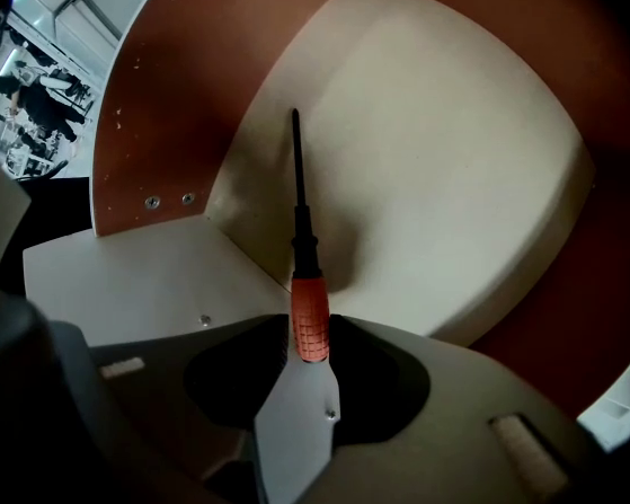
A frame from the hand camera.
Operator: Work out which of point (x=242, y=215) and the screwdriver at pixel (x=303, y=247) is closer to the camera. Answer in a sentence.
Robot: The screwdriver at pixel (x=303, y=247) is nearer the lens.
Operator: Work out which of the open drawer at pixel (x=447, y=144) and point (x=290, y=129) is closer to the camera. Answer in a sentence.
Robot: The open drawer at pixel (x=447, y=144) is nearer the lens.
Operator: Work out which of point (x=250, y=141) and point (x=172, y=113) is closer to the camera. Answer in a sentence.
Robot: Point (x=172, y=113) is nearer the lens.
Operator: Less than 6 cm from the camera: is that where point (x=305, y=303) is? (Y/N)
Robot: N
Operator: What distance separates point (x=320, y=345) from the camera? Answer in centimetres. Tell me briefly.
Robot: Maybe 10.5 cm.
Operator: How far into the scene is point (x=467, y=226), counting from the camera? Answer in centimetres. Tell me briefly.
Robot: 8.3 cm.
